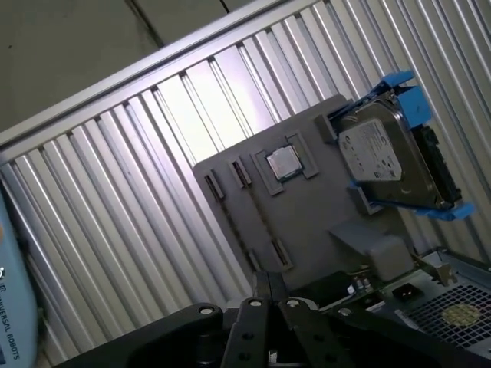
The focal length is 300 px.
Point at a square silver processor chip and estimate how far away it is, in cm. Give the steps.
Pixel: (284, 161)
Endpoints: (278, 149), (291, 175)
Apparent span = sqrt((291 - 278)^2 + (175 - 149)^2) = 29 px
Physical span: about 3.5 cm
Distance = focal length * physical span / apparent span = 300 * 3.5 / 29 = 36.2 cm
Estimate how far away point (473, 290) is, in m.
0.306
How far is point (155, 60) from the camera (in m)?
0.366
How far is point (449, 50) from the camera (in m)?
0.371
